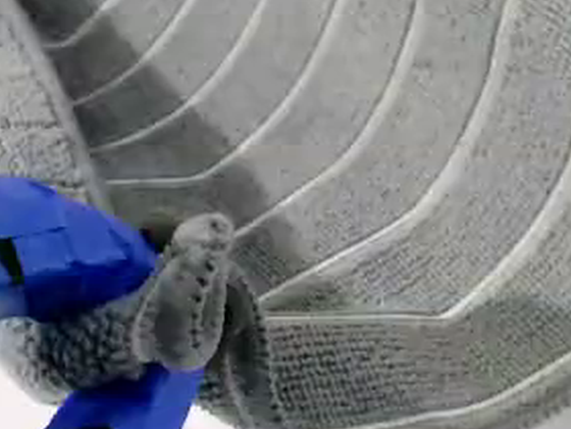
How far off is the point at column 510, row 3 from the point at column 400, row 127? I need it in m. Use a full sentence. The straight-line distance between the point at column 400, row 127 and the point at column 510, row 3 is 0.036 metres.
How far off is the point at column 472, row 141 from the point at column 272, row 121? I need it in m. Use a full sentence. The straight-line distance between the point at column 272, row 121 and the point at column 472, row 141 is 0.060 metres.
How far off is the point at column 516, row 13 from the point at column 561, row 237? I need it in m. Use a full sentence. The straight-line distance between the point at column 561, row 237 and the point at column 516, row 13 is 0.045 metres.
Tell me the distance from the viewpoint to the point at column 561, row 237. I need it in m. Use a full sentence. The camera's distance to the point at column 561, row 237 comes out to 0.173 metres.
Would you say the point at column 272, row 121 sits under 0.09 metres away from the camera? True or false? False
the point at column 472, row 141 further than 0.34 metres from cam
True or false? False
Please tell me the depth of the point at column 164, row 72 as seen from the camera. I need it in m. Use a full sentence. The point at column 164, row 72 sits 0.265 metres from the camera.
